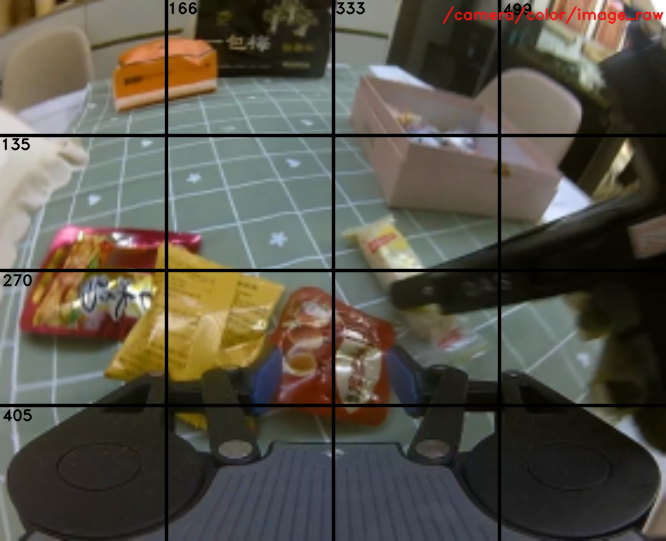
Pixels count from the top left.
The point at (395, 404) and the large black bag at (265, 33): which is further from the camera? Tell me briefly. That's the large black bag at (265, 33).
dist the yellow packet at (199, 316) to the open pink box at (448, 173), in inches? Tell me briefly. I'd say 9.2 inches.
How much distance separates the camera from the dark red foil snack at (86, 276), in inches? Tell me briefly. It's about 7.0 inches away.
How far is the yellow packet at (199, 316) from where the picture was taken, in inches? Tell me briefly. Somewhere near 6.4 inches.
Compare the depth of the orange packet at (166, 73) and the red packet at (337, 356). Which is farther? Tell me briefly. The orange packet is further.
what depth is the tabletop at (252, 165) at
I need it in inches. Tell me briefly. Estimated at 12.2 inches.
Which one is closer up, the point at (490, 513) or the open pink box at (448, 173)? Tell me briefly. The point at (490, 513), it seems.
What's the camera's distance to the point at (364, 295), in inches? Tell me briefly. About 9.0 inches.
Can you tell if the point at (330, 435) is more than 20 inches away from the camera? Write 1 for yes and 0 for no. 0
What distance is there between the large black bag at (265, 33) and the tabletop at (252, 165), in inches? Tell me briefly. I get 13.3 inches.
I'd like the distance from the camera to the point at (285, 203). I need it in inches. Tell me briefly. 11.0 inches, roughly.
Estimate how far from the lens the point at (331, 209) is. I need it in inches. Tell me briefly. The point at (331, 209) sits about 11.2 inches away.
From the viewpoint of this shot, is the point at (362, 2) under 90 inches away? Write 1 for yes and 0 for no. 1
